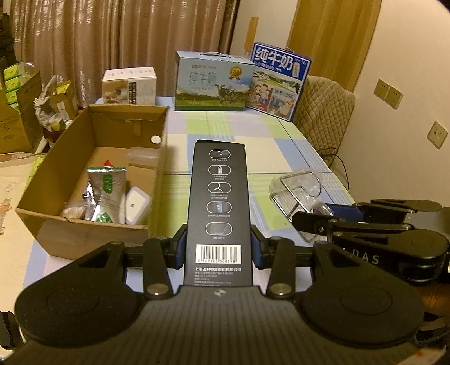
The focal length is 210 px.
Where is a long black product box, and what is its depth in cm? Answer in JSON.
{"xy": [218, 245], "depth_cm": 11.9}
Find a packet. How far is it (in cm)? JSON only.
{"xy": [108, 180], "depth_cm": 35.0}
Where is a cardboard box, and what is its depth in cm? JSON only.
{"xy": [213, 80], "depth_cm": 66.3}
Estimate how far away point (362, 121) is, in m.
0.90
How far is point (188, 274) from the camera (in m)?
0.11
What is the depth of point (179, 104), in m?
0.69
